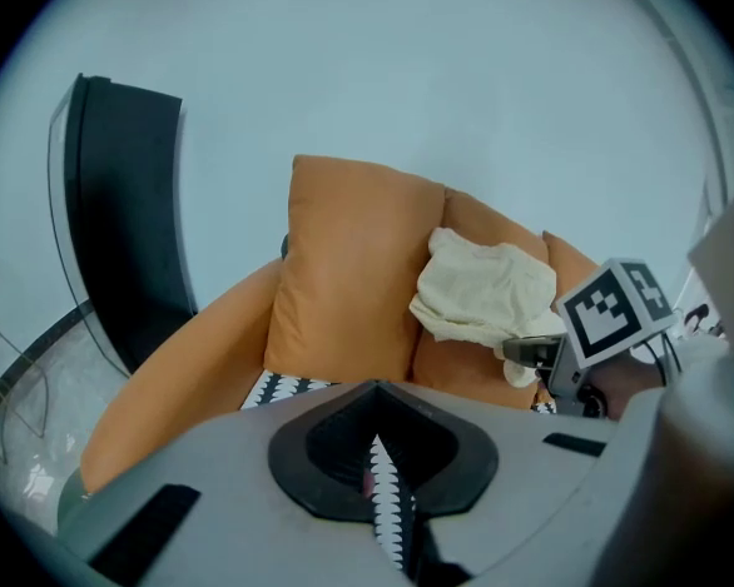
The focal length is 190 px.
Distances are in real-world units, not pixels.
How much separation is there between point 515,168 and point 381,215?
1.457ft

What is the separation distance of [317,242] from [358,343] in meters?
0.204

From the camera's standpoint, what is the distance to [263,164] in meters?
0.453

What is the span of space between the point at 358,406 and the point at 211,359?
28.8cm

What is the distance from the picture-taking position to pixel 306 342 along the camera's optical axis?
34.1 cm

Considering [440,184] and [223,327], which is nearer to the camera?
[223,327]

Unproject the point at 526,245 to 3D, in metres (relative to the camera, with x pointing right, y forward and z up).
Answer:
(0.417, 0.394, 0.124)

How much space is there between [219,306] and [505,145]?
0.788 metres

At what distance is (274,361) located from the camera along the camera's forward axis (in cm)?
36.2

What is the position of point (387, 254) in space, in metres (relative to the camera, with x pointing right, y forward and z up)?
(0.038, 0.342, 0.072)

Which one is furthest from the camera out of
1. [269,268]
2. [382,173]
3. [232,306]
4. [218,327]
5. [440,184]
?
[269,268]

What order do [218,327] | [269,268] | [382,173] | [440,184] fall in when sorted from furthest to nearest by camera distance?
[269,268]
[440,184]
[382,173]
[218,327]

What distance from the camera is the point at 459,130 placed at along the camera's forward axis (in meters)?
0.367

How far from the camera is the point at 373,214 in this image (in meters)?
0.346

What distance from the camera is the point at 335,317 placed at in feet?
1.102

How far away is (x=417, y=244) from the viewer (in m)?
0.356

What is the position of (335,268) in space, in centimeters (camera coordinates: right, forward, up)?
(-5.7, 33.3, 4.5)

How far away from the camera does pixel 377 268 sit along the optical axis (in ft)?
1.112

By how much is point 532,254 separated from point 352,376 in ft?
1.773

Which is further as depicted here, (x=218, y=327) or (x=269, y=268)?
(x=269, y=268)

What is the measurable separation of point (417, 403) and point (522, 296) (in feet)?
1.128

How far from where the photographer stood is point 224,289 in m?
0.689
